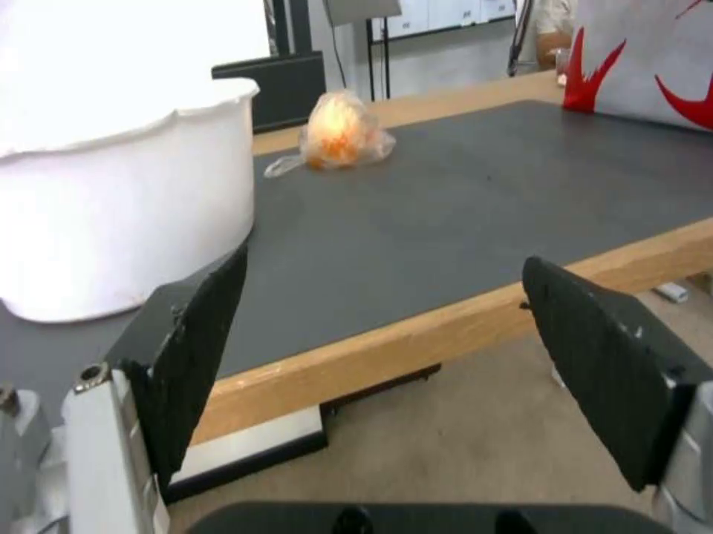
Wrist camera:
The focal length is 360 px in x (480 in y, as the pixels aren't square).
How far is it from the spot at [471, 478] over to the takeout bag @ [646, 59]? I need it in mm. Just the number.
854

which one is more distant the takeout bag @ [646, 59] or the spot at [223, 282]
takeout bag @ [646, 59]

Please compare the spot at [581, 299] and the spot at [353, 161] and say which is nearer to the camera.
spot at [581, 299]

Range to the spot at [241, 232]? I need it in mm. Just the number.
300

